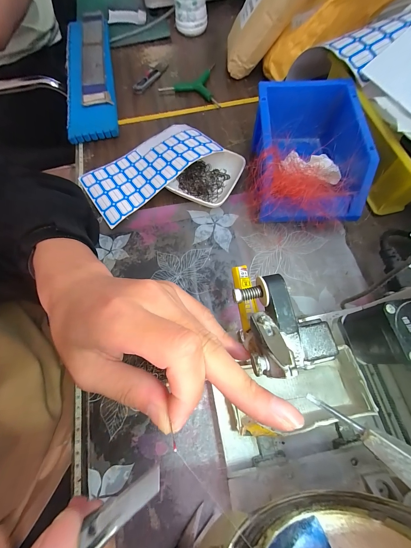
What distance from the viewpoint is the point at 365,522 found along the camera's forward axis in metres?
0.10

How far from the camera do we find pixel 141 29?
499 mm

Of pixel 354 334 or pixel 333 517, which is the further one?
pixel 354 334

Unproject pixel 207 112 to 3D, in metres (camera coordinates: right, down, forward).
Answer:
(0.004, -0.288, 0.397)

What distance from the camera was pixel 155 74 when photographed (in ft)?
1.42

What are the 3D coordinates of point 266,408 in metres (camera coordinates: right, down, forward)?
(0.027, 0.060, 0.100)

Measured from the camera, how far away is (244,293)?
5.55 inches

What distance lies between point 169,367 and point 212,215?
25.2 centimetres

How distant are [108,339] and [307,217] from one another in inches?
10.29

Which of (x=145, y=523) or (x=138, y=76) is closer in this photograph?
(x=145, y=523)

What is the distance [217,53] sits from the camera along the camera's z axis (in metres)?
0.47

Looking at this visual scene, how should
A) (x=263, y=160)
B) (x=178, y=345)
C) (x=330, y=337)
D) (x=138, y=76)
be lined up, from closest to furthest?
(x=178, y=345) → (x=330, y=337) → (x=263, y=160) → (x=138, y=76)

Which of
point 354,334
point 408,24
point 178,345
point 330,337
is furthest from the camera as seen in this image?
point 408,24

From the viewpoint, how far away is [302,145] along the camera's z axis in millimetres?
364

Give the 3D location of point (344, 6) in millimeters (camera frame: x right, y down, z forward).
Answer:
(201, -387, 323)

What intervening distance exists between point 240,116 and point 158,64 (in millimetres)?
233

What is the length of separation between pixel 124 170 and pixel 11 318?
0.889ft

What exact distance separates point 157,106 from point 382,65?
336 mm

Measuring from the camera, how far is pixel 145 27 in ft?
1.62

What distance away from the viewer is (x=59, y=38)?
636 mm

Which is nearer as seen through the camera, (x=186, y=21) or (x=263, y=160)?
(x=263, y=160)

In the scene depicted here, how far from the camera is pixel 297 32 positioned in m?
0.34

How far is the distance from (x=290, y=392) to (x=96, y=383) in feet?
0.57
